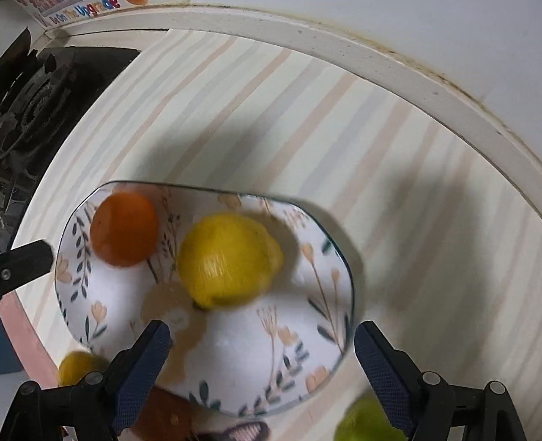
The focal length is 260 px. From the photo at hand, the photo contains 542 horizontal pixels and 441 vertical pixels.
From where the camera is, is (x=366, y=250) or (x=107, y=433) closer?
(x=107, y=433)

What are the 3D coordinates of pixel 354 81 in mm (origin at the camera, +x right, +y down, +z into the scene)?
(87, -148, 239)

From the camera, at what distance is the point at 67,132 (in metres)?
0.289

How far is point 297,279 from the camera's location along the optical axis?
0.186 metres

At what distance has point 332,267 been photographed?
0.170m

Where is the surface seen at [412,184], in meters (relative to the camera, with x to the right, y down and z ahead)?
(0.123, -0.034, 0.203)

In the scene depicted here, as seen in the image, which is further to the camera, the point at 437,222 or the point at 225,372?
the point at 437,222

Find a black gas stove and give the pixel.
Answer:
(34,92)

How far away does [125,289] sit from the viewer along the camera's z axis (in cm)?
20.4

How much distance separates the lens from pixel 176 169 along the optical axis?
0.237 meters

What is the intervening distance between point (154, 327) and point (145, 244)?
0.095 metres

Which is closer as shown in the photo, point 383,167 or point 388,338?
point 388,338

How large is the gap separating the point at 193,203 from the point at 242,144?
7.4cm

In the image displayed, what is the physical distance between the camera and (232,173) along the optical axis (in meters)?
0.227

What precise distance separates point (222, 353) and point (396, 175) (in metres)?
0.206

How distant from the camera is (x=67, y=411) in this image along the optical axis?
1.74 inches

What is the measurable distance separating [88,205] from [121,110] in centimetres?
14.3

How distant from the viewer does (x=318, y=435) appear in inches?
6.17

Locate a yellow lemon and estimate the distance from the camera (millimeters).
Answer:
(227,260), 140 millimeters
